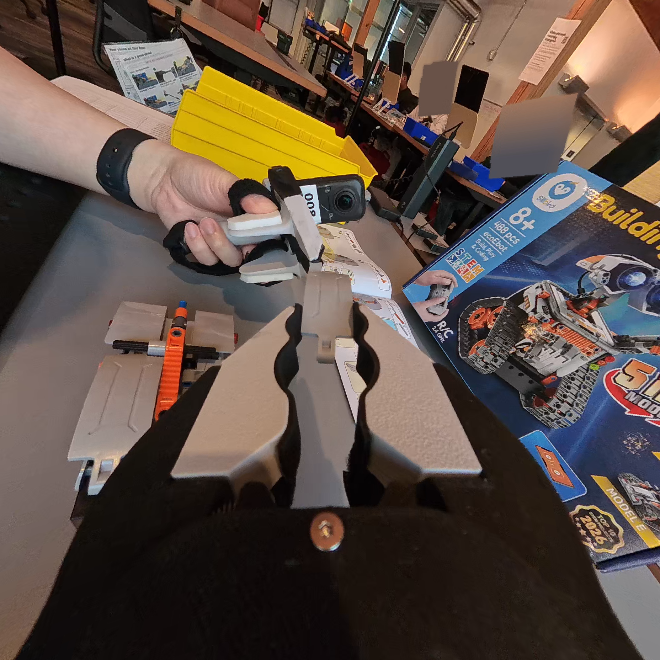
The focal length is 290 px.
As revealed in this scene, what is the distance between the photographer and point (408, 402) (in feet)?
0.263

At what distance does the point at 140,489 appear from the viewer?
0.060m

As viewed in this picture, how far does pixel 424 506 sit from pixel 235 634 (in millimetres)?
43

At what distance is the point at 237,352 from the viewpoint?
10.0cm

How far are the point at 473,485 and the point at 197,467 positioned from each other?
60 millimetres

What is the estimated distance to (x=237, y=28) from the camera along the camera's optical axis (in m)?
1.656

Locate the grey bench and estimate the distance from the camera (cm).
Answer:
(83, 256), 24.5 cm

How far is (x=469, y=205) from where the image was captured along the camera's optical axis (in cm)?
227.7

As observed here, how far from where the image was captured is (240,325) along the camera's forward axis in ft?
0.871

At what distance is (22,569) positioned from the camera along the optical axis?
0.122 metres

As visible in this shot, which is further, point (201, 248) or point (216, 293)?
point (216, 293)

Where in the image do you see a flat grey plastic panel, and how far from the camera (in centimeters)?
(324, 304), 13.5 centimeters

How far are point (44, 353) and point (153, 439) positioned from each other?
0.585 feet

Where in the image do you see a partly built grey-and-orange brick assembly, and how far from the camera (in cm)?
(153, 363), 14.2 cm

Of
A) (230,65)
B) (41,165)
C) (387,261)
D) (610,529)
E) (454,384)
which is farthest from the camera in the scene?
(230,65)

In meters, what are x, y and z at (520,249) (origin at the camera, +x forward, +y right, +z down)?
(0.313, 0.209, -0.087)

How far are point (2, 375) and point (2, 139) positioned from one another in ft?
0.688

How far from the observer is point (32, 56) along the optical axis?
7.054ft

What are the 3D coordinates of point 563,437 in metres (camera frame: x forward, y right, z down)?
(0.243, 0.199, 0.092)

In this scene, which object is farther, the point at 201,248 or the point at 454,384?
the point at 201,248
